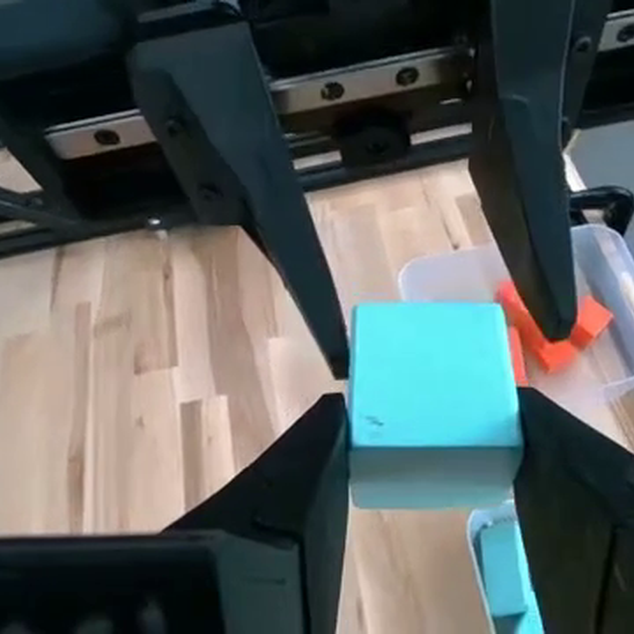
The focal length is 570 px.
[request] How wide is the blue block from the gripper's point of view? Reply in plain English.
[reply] My estimate is 3.0 centimetres.
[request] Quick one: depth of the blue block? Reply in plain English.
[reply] Its depth is about 10.0 centimetres.
